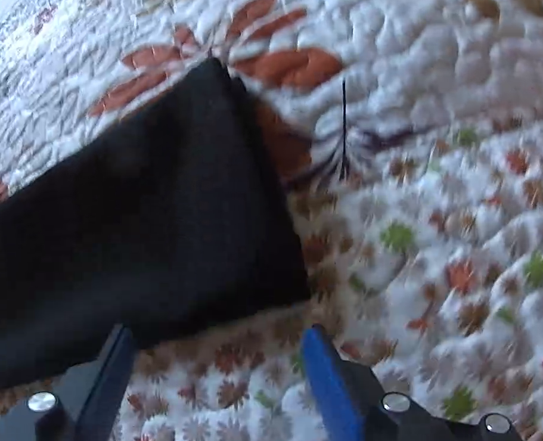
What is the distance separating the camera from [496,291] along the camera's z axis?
117 mm

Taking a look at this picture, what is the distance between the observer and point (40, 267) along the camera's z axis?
0.576 feet

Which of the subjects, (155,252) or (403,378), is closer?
(403,378)

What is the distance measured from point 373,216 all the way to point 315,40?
0.322ft

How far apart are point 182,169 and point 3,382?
0.17m

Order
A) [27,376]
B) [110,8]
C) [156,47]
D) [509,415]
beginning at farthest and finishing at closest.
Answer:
[110,8]
[156,47]
[27,376]
[509,415]

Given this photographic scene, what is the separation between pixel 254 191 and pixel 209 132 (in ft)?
0.13

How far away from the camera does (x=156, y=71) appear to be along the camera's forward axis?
206mm

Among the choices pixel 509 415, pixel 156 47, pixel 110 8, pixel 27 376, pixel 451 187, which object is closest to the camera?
pixel 509 415

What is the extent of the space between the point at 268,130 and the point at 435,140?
78 millimetres

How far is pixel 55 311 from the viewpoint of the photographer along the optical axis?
0.16 meters

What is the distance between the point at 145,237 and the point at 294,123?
0.288 feet

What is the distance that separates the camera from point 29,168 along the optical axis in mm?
223

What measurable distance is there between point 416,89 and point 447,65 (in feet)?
0.07

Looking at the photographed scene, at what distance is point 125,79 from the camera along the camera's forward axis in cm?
21.6

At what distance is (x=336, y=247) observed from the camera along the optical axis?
0.482 feet

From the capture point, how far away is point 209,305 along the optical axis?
0.14 m

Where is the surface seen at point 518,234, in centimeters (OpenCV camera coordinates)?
(9.8, 0.4, 12.1)

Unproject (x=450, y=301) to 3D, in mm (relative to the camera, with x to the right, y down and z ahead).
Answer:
(67, 28, 122)

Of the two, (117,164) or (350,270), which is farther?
(117,164)

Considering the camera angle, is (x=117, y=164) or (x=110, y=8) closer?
(x=117, y=164)

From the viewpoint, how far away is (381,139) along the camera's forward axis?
0.509ft

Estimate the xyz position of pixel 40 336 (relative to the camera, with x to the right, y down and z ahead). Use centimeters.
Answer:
(-12.3, 6.2, 16.1)
